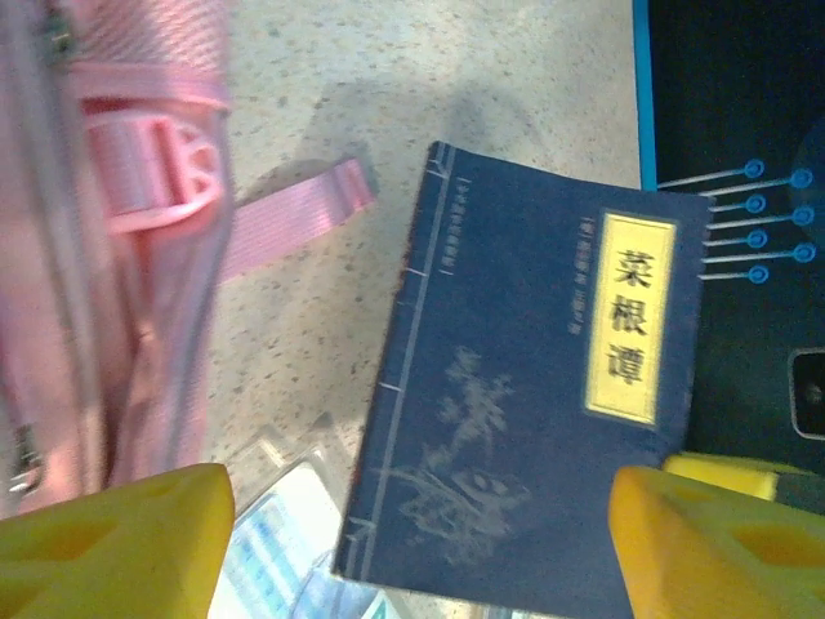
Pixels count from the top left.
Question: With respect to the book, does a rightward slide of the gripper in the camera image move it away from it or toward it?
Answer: Toward it.

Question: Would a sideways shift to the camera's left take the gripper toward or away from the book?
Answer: Away from.

